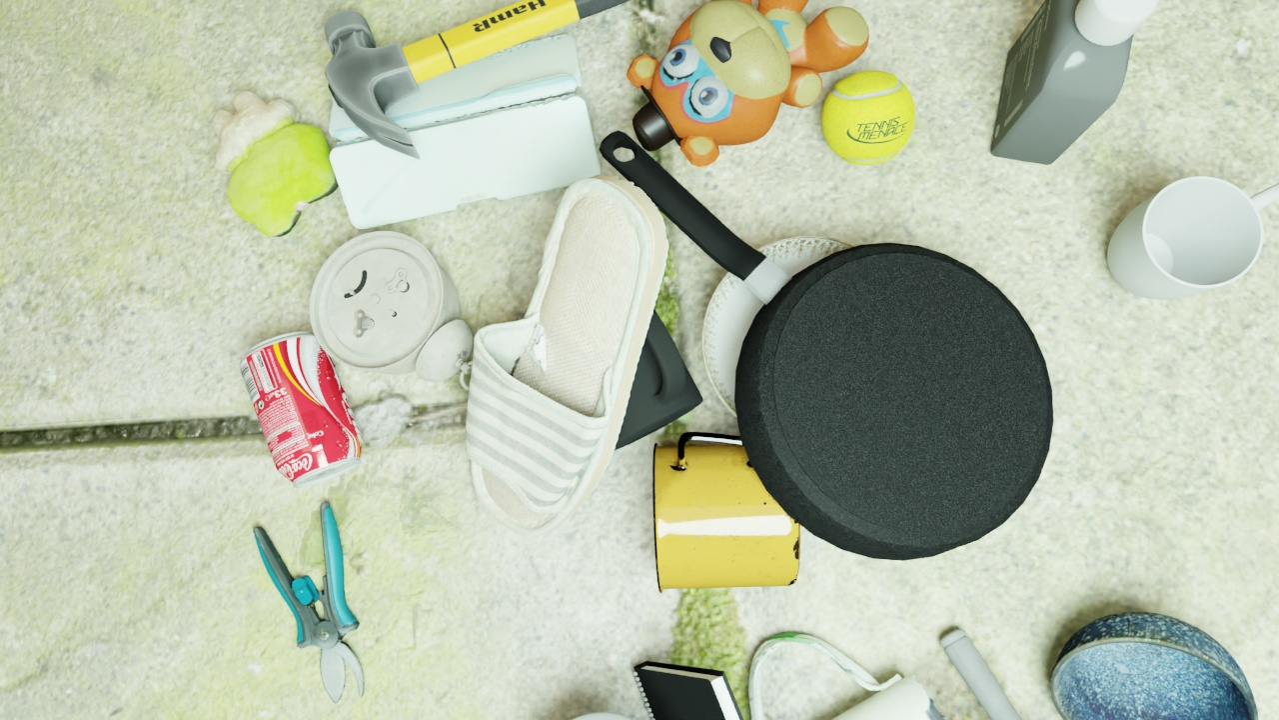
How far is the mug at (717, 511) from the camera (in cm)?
61.6
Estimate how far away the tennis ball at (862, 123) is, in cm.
65.7
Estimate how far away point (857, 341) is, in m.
0.564
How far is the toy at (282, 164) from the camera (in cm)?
71.7
